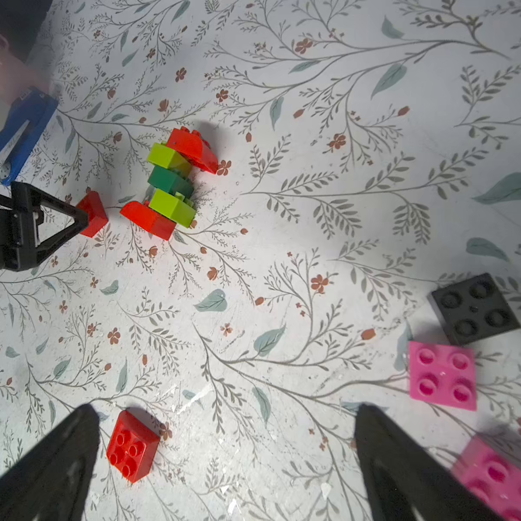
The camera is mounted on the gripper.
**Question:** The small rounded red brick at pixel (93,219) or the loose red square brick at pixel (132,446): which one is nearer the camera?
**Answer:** the loose red square brick

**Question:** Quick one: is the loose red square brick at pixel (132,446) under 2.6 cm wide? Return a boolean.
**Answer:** false

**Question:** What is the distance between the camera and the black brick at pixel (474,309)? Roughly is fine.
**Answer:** 17 cm

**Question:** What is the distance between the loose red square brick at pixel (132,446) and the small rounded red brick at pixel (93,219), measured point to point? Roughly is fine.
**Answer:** 23 cm

